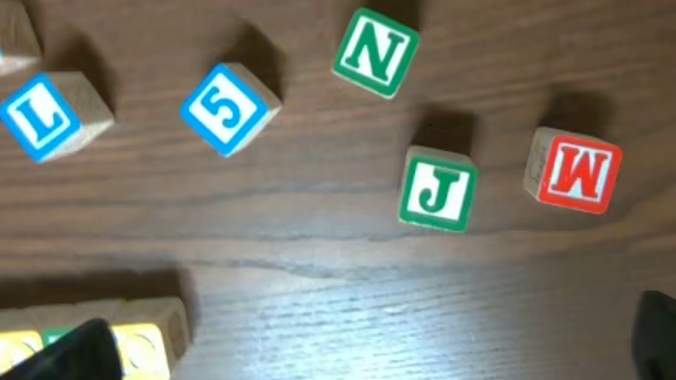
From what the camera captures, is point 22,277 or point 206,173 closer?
point 206,173

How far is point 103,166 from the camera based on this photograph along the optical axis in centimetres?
28.1

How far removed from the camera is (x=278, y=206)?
0.275m

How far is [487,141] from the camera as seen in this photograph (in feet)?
0.841

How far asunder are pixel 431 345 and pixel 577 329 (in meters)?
0.074

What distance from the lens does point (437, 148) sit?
26.0 centimetres

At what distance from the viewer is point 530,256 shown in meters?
0.267

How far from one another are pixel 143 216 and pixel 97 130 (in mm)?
49

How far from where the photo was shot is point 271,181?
0.895 feet

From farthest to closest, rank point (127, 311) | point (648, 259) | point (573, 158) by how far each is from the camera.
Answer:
point (127, 311) > point (648, 259) > point (573, 158)

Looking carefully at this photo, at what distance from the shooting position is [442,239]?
0.270 m

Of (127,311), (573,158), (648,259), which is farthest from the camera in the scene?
(127,311)

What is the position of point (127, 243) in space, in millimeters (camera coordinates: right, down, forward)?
(-110, 27, 289)

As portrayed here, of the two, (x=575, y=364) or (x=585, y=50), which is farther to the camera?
(x=575, y=364)

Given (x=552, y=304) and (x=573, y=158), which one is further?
(x=552, y=304)

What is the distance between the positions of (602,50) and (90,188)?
26.2cm

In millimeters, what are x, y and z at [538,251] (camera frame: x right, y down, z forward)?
(100, 30, 266)

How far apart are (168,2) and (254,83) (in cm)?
6.2

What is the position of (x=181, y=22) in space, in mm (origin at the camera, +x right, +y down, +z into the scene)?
(-76, -82, 260)

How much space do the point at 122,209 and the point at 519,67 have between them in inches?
8.33

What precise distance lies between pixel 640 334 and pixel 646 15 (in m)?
0.198

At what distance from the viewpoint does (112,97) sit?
10.70 inches

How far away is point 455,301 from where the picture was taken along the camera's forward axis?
0.907ft
